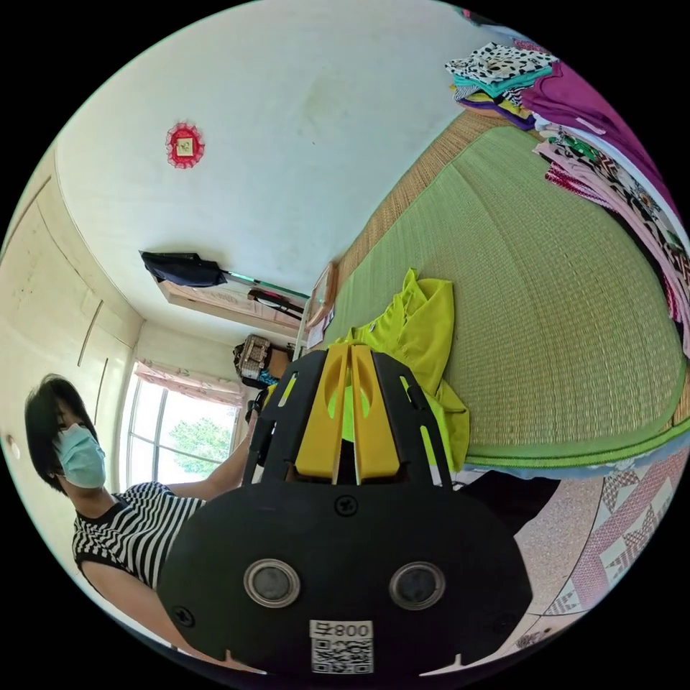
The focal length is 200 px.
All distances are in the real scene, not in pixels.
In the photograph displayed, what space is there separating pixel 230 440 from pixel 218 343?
5.499 feet

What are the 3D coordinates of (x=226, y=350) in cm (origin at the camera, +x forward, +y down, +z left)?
(309.3, -4.2, 205.4)

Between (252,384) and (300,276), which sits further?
(252,384)

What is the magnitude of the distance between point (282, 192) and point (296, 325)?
5.726 feet

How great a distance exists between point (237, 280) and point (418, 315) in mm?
1601

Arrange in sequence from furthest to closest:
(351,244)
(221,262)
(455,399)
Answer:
(221,262), (351,244), (455,399)

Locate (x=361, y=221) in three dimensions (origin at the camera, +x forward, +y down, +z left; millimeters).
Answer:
(945, -705, -86)

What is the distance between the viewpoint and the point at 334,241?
1.110 m

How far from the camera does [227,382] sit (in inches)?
115.69

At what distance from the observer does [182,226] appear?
0.938 m

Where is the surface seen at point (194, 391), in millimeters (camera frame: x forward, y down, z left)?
(2679, 624, 2454)

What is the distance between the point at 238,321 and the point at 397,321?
93.75 inches

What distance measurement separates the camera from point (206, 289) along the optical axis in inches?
68.97

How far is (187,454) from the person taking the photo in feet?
8.567

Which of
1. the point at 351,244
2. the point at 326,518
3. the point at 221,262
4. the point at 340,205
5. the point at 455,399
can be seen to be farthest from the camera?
the point at 221,262

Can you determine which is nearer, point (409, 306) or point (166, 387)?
point (409, 306)

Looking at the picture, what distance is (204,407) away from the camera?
2846 mm

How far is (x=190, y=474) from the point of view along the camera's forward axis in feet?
8.297

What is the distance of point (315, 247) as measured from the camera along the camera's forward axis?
1.169m

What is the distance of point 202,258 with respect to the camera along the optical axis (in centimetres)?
126.0

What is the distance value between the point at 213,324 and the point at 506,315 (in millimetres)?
3131

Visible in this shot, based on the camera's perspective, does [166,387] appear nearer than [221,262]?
No

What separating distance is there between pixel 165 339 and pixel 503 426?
4187mm
